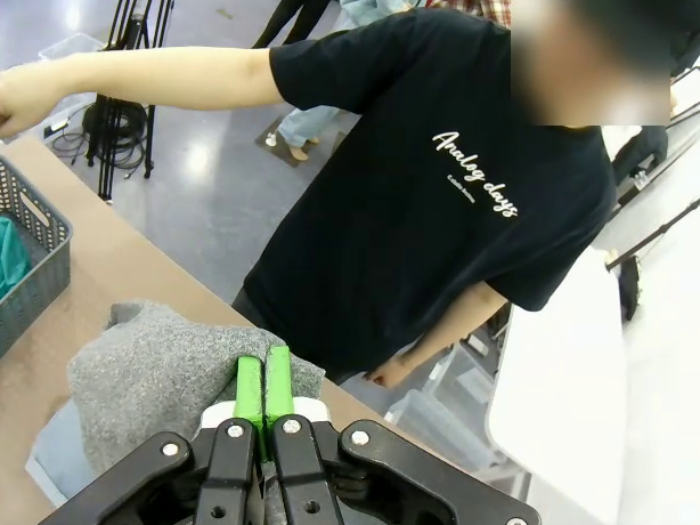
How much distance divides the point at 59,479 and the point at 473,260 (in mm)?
551

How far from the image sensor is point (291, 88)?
0.47 m

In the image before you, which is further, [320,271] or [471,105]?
[320,271]

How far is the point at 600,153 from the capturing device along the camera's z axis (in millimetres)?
412

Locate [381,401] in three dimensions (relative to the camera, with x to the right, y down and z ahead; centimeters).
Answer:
(11.9, 52.5, 150.8)

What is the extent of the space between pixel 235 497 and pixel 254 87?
1.537 ft

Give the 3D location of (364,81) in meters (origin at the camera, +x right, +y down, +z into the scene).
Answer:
(0.017, -0.216, 0.463)

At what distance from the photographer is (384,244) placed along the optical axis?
0.54 m

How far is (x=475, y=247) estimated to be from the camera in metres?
0.49

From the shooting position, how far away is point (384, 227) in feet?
1.75

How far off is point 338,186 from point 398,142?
115 mm

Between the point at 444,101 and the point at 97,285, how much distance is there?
19.91 inches

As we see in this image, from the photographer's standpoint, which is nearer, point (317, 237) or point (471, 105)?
point (471, 105)

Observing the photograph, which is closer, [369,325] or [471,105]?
[471,105]

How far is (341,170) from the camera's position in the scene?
54.8 cm

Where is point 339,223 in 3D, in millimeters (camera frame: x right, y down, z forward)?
(-15, -55, 572)

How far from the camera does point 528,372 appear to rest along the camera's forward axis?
2.909 feet

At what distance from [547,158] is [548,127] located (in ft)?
0.11

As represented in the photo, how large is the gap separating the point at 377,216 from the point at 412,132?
0.390ft

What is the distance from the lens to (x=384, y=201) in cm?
51.8

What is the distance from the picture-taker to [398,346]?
25.64 inches
